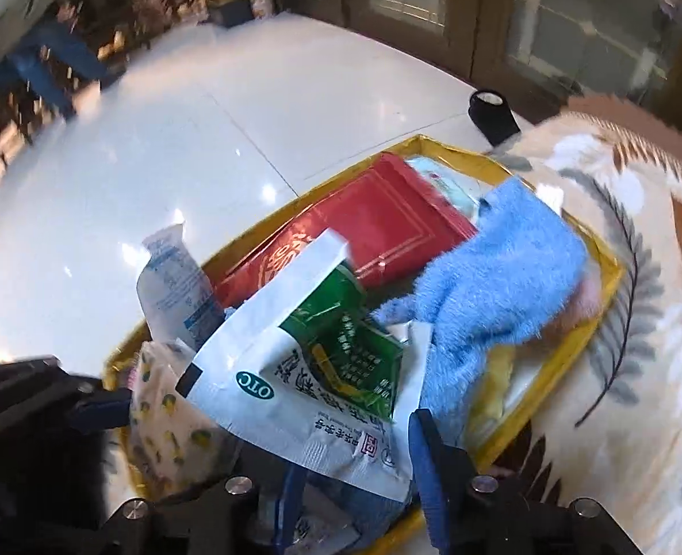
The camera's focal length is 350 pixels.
viewer distance to point (333, 34) - 1.50 m
lens-to-point (263, 29) distance - 1.72 m
farther from viewpoint point (439, 436) vs point (585, 84) - Point (585, 84)
point (498, 249) distance to camera - 0.15 m
Euclidean point (348, 61)–point (585, 84) - 0.92 m
measured distance point (263, 29) to point (498, 249) - 2.24 m
